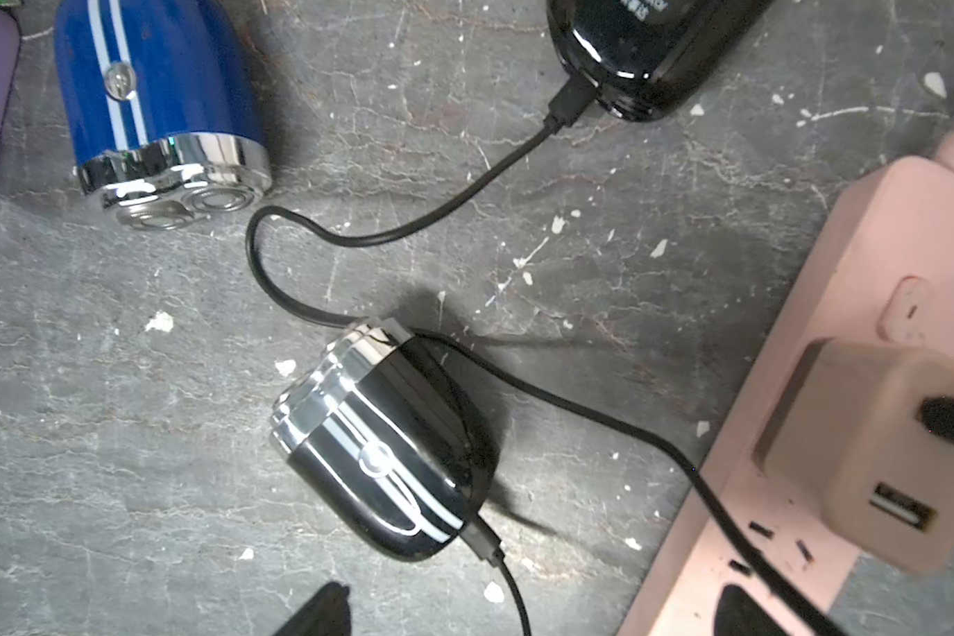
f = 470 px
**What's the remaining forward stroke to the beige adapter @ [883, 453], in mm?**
12 mm

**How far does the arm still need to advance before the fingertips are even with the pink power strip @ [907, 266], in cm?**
6.8 cm

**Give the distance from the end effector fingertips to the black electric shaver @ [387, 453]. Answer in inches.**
2.7 in

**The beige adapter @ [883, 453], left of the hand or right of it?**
right

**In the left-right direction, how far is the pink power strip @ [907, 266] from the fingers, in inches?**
right 4.2 in

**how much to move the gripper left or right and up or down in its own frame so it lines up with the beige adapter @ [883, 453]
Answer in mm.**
right 69 mm, up 27 mm

